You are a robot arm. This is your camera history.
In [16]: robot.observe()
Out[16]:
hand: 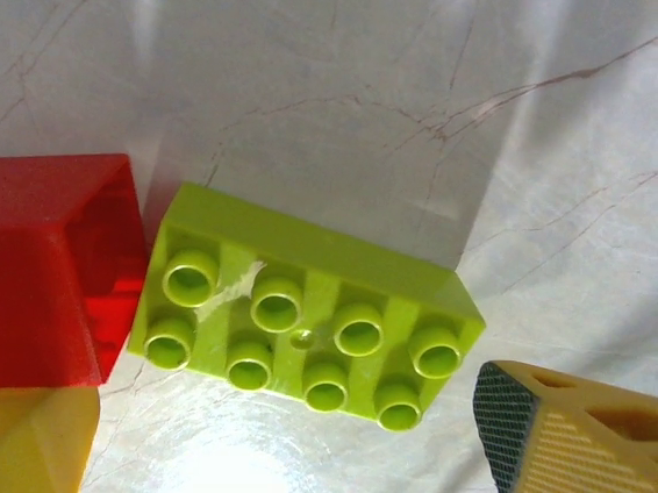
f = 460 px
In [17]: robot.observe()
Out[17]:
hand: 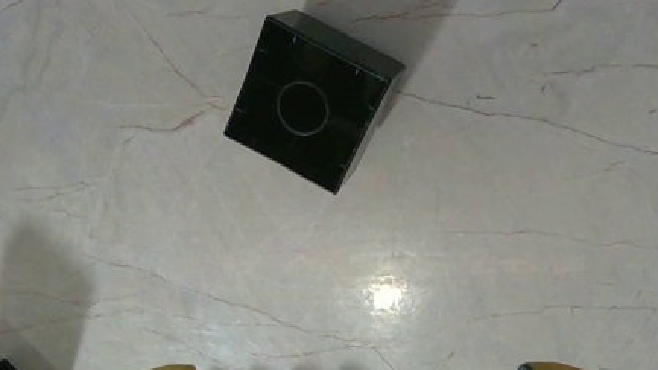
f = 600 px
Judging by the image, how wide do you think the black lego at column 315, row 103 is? Looks like 3.2 cm.
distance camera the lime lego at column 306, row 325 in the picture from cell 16 It's about 8.8 cm away.
